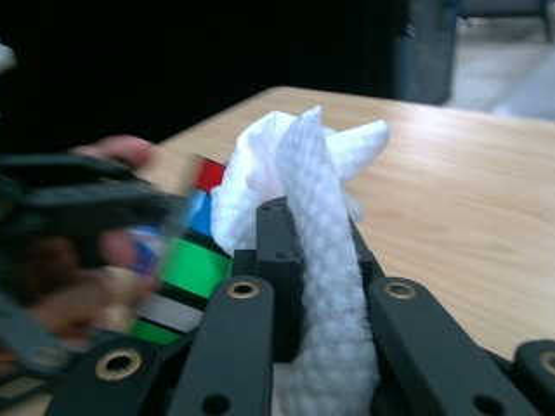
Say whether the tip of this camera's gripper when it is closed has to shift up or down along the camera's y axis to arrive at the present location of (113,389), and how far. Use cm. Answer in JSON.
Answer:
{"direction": "down", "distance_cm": 1.7}

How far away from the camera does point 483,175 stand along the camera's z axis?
14.77 inches

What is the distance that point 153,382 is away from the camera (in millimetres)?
51

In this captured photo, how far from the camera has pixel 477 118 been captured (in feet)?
1.562

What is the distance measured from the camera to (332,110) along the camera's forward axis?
0.577 metres

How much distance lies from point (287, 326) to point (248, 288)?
1.4cm

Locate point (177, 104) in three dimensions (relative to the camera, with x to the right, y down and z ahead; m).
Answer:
(-0.292, -0.302, 1.092)

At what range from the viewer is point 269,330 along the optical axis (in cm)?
6.1

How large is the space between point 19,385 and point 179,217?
73 mm

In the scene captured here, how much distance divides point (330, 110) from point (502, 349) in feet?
1.396

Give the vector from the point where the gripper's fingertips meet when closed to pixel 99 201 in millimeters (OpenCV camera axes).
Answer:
(-78, -9, 38)

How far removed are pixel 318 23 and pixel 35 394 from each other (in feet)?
4.620

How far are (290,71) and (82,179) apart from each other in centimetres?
137.4

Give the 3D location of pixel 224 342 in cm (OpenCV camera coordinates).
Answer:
(-0.8, 2.0, 5.6)

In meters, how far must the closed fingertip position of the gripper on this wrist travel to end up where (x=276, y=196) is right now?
0.018

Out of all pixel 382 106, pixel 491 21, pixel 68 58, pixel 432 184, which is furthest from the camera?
pixel 491 21

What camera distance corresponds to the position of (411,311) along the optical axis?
0.067 metres

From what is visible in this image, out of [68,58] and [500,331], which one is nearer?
[500,331]

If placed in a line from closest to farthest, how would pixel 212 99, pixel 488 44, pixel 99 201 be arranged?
pixel 99 201 → pixel 212 99 → pixel 488 44

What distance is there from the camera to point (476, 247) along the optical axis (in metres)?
0.299

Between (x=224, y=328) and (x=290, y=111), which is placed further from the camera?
(x=290, y=111)

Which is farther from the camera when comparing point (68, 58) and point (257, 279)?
point (68, 58)

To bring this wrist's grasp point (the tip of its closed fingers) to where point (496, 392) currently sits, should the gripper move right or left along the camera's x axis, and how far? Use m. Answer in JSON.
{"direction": "right", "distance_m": 0.022}

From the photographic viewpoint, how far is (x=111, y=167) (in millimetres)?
166

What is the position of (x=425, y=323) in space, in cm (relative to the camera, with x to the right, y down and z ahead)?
(2.5, 1.9, 6.3)

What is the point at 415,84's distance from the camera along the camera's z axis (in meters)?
1.656

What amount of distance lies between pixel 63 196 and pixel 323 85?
1381 mm
